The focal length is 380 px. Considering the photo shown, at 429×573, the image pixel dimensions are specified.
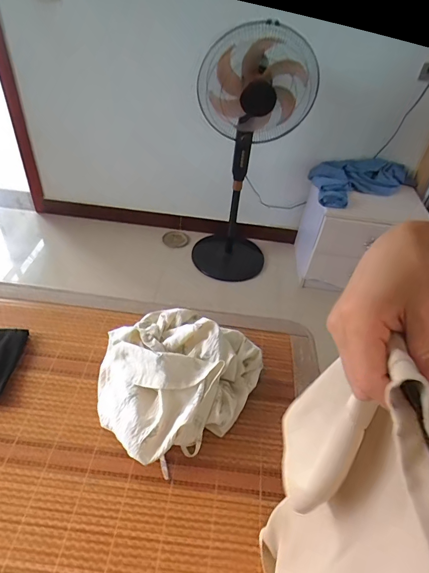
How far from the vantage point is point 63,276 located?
2.05m

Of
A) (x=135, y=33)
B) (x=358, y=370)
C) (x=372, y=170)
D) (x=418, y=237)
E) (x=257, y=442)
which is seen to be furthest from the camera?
(x=372, y=170)

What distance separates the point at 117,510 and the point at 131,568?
0.09 meters

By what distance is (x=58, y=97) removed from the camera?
5.578 ft

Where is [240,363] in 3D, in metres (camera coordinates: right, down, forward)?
(0.057, 0.172, 0.842)

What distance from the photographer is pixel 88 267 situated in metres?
2.02

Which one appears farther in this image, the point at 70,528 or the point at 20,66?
the point at 20,66

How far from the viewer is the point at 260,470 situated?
726mm

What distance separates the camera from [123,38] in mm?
1395

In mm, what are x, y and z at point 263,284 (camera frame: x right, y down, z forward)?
(237, -11, 1834)

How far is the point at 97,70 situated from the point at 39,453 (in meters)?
1.46

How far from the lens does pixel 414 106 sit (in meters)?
1.27

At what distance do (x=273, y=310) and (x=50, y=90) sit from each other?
4.816ft

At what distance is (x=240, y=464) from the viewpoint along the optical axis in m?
0.73

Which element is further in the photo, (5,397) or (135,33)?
(135,33)

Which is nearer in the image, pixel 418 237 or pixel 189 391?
pixel 418 237

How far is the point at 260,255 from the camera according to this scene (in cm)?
196.2

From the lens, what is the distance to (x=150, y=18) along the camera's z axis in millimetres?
1268

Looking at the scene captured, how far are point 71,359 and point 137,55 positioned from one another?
1.15 metres

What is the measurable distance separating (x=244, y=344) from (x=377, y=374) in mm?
646

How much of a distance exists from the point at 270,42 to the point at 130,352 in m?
1.03

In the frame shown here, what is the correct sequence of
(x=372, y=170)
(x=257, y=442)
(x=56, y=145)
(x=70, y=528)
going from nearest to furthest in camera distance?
(x=70, y=528) < (x=257, y=442) < (x=372, y=170) < (x=56, y=145)

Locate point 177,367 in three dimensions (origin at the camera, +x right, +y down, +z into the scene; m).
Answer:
(-0.075, 0.166, 0.771)
